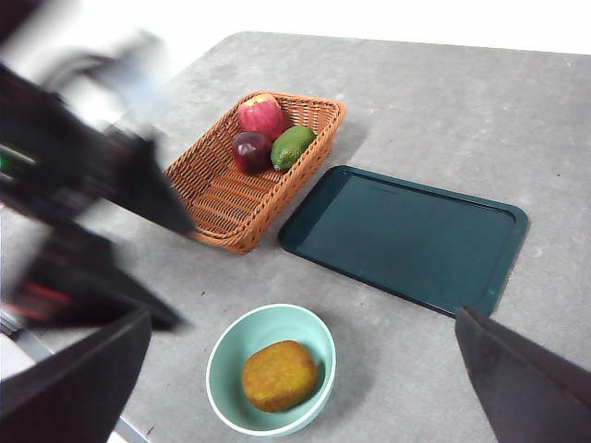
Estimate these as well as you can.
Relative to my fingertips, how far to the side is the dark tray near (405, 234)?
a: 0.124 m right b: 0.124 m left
a: 0.124 m right
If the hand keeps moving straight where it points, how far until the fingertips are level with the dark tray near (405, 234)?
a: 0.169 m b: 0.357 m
b: 0.357 m
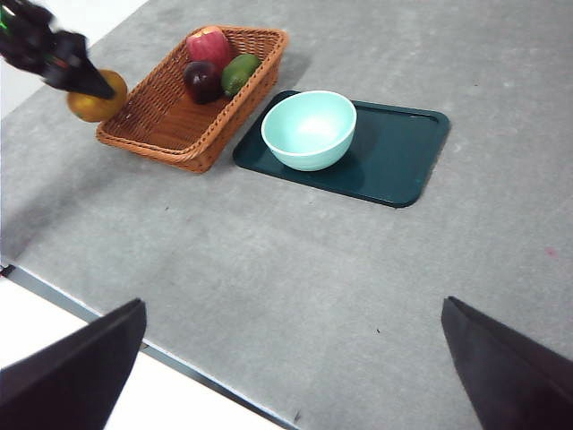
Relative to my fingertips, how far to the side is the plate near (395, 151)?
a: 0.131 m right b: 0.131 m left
a: 0.131 m right
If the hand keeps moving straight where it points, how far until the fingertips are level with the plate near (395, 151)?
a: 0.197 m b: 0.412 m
b: 0.412 m
